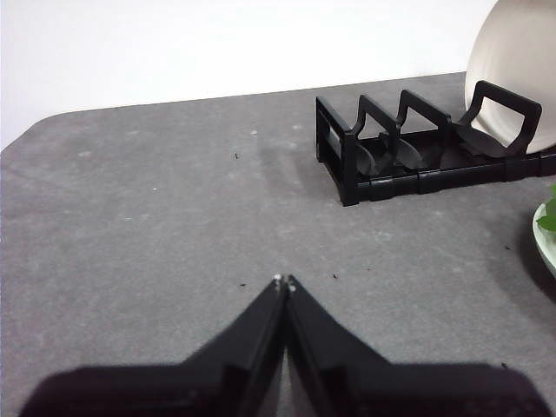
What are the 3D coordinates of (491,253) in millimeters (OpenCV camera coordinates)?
(167, 36, 320)

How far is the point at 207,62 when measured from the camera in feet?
2.32

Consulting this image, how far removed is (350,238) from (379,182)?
75 mm

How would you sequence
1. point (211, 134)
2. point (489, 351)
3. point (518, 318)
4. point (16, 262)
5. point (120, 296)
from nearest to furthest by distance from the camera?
1. point (489, 351)
2. point (518, 318)
3. point (120, 296)
4. point (16, 262)
5. point (211, 134)

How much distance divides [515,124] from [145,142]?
1.567ft

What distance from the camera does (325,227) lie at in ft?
1.19

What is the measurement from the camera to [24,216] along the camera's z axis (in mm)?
409

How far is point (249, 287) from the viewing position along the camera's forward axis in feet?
0.99

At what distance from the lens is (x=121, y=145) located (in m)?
0.56

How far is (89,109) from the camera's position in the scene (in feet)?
2.33

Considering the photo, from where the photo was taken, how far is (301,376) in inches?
3.61

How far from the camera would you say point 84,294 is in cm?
30.6

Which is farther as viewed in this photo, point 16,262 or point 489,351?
point 16,262

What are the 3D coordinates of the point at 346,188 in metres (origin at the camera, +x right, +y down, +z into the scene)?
(0.060, -0.021, 0.385)

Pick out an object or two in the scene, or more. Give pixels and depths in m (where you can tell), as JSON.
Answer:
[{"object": "green plate", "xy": [546, 238]}, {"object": "plate rack", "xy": [418, 152], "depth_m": 0.427}]

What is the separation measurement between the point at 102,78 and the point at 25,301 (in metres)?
0.51

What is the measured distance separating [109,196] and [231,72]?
38.5 centimetres

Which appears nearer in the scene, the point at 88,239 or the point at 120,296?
the point at 120,296
